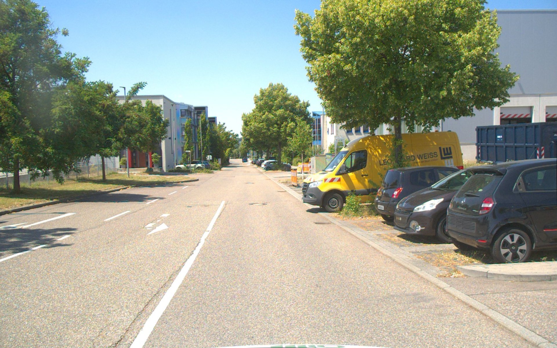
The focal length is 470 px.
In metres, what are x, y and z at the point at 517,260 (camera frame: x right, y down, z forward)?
(3.51, 1.28, 7.01)

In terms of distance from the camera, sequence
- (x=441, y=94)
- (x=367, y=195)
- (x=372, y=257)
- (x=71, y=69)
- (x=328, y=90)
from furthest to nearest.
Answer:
(x=71, y=69) > (x=367, y=195) > (x=328, y=90) > (x=441, y=94) > (x=372, y=257)

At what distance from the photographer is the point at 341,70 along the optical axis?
44.7ft

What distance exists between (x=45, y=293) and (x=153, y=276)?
1.49 metres

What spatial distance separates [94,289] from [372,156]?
39.2ft

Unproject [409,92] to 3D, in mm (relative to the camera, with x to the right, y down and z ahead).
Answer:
(3746, -2223, 13892)

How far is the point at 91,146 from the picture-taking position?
21.1 metres

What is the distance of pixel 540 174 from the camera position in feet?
26.8

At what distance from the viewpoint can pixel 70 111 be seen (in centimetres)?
2020

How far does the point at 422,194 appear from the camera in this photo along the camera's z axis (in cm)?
1006

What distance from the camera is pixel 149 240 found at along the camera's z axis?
10.8 meters

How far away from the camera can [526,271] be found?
625 centimetres

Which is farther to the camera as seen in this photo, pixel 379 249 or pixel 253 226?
pixel 253 226

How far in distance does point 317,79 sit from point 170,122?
5747 cm

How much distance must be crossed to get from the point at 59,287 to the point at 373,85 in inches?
408

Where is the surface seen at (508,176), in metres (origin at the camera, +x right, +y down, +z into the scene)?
(3.60, 0.08, 7.46)

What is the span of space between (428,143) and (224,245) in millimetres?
9733

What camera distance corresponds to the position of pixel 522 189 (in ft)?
23.9

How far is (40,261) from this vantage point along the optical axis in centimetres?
863

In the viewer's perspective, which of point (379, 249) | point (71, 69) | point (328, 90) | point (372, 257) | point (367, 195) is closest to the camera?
point (372, 257)

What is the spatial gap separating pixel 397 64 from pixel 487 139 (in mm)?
19657

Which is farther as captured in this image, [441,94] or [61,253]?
[441,94]

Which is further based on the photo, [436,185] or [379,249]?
[436,185]
